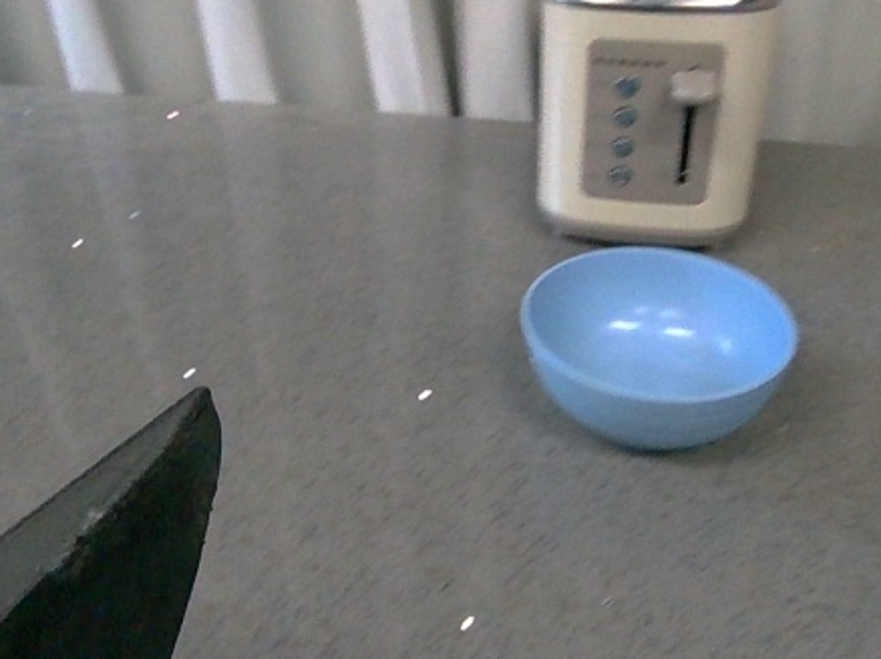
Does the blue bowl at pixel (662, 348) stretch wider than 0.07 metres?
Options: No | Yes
Yes
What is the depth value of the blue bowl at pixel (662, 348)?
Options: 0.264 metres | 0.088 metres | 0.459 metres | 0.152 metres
0.459 metres
